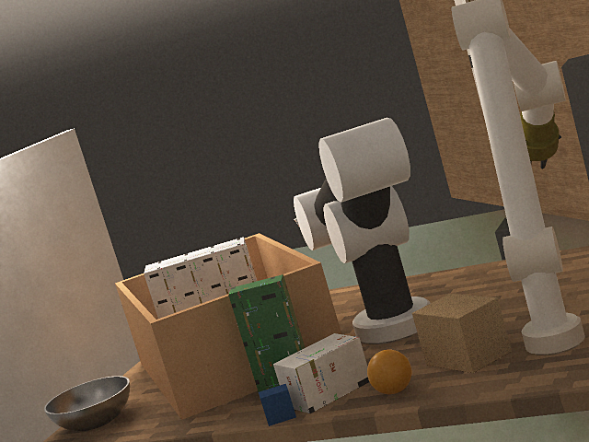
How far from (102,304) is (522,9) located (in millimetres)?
3648

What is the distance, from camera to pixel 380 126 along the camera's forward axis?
6.238ft

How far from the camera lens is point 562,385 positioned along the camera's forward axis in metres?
1.647

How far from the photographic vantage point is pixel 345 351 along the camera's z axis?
1.849 m

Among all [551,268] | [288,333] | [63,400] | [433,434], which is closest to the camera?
[551,268]

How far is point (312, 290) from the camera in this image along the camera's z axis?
1.995 metres

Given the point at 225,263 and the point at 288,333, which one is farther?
the point at 225,263

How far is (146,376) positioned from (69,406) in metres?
0.188

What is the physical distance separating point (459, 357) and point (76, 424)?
2.160 feet

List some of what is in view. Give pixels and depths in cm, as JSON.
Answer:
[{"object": "bowl", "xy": [86, 399], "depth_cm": 212.3}, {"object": "box", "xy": [323, 372], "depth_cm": 182.7}]

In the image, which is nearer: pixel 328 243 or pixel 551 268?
pixel 551 268

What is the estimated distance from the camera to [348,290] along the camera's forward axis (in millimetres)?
2429

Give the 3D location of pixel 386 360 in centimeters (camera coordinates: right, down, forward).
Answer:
(13.7, 20.6, 176.9)

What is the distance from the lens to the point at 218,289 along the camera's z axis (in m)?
2.184

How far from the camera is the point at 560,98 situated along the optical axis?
1.959m

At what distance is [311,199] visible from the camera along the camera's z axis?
7.263 feet

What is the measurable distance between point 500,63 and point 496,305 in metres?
0.362

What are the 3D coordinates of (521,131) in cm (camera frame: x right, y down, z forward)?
(33.7, -13.3, 177.9)
